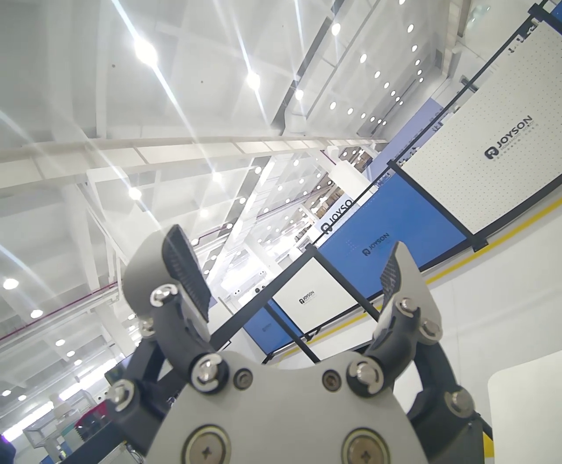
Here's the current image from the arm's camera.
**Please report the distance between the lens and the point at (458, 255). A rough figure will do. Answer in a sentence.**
The photo places the point at (458, 255) at a depth of 2.1 m.

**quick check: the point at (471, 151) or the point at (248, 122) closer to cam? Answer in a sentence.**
Of the point at (248, 122) and the point at (471, 151), the one nearer the lens is the point at (471, 151).

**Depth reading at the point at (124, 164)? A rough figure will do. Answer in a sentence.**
The point at (124, 164) lies at roughly 5.3 m from the camera.

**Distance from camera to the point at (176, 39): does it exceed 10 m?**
no

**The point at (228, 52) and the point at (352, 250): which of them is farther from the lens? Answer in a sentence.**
Between the point at (228, 52) and the point at (352, 250), the more distant from the lens is the point at (228, 52).

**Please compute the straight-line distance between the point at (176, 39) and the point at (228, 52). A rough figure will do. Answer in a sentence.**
The point at (228, 52) lies at a distance from the point at (176, 39) of about 1.5 m.

